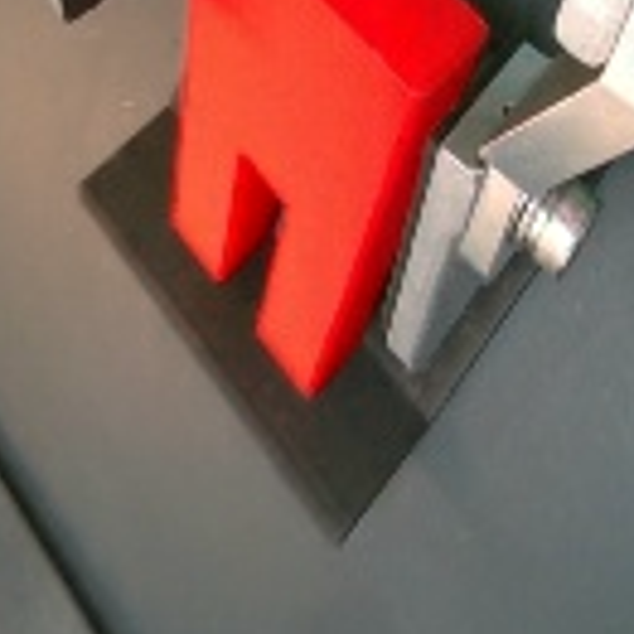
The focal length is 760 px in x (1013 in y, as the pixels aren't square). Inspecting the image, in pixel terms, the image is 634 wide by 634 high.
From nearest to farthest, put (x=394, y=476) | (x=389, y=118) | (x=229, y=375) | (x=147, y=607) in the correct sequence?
(x=389, y=118), (x=229, y=375), (x=394, y=476), (x=147, y=607)

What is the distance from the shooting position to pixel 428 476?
0.807 ft

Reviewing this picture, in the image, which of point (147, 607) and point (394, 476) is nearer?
point (394, 476)

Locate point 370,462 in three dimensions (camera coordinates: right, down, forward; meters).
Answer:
(0.015, 0.032, 0.228)

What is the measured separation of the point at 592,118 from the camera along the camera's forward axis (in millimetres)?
97

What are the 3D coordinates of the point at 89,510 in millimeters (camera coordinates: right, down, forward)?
(-95, 61, 307)

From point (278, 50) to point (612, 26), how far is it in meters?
0.087

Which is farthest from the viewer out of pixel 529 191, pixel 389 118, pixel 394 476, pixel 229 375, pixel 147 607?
pixel 147 607

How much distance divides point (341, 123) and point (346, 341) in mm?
69

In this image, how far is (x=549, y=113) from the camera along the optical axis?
100 millimetres

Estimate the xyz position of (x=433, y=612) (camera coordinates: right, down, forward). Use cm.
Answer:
(3.6, 7.0, 25.1)

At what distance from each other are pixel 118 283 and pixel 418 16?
0.169 metres

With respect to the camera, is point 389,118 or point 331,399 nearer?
point 389,118

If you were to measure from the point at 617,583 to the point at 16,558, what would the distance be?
22.3 centimetres

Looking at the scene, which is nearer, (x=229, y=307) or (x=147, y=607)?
(x=229, y=307)

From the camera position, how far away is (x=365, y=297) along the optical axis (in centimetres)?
20.6

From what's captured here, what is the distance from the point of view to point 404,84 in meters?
0.146

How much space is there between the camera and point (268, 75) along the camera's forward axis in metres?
0.173

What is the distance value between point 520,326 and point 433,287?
110mm

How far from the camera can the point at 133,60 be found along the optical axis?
27.2 centimetres

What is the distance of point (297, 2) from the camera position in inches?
6.12

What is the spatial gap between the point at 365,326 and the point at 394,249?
35 millimetres

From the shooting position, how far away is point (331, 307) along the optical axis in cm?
19.8
